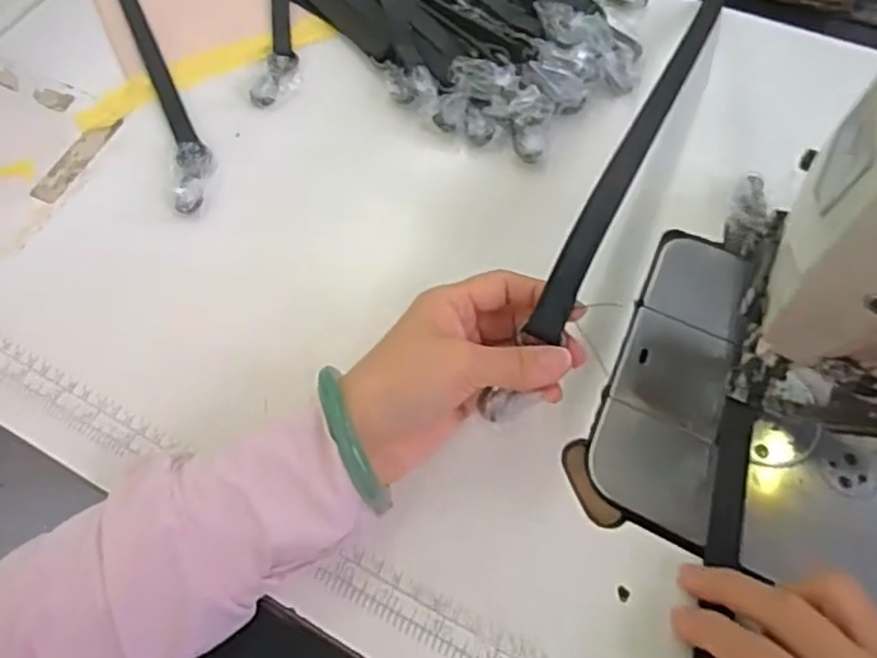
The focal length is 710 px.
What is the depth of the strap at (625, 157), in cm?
41.8
